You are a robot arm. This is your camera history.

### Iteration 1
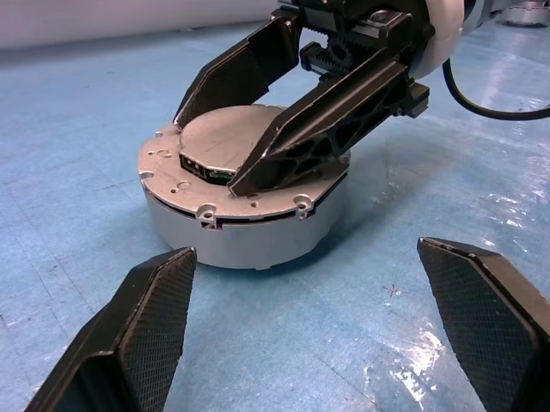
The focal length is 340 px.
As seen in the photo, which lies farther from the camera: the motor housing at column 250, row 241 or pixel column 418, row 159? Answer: pixel column 418, row 159
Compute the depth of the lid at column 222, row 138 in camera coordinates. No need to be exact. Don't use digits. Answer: fourteen centimetres
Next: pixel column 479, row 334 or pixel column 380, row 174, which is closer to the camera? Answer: pixel column 479, row 334
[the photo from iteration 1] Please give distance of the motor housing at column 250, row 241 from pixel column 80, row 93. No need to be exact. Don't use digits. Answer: twenty-six centimetres
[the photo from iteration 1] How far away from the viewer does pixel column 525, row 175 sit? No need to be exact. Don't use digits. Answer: twenty-one centimetres

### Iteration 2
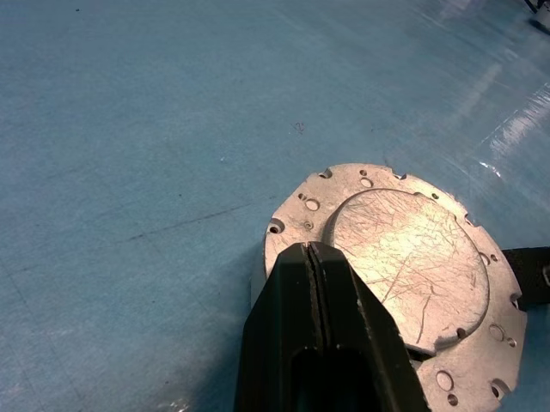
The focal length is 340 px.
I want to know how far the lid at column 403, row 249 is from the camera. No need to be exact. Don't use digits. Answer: eleven centimetres
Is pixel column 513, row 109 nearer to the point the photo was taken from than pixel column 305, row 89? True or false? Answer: false
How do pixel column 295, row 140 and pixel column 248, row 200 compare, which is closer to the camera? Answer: pixel column 248, row 200
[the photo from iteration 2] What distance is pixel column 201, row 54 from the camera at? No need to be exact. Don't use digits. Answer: twenty-four centimetres
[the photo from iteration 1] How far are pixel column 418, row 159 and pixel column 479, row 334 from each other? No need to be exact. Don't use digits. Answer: sixteen centimetres
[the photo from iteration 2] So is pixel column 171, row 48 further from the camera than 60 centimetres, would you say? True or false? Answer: false
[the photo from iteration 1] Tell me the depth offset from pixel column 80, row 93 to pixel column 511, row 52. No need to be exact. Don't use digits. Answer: eighteen centimetres
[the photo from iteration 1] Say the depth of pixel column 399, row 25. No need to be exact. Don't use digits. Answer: twelve centimetres
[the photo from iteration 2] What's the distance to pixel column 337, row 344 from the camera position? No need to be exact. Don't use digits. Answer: six centimetres
